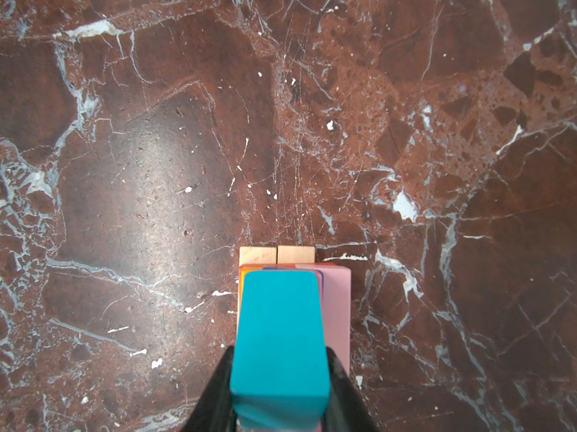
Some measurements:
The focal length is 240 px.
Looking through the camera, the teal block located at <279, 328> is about 9 cm away.
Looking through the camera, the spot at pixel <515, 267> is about 18 cm away.
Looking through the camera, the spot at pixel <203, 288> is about 17 cm away.
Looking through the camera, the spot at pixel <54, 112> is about 18 cm away.
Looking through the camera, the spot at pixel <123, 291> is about 17 cm away.
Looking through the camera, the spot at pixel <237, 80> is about 18 cm away.
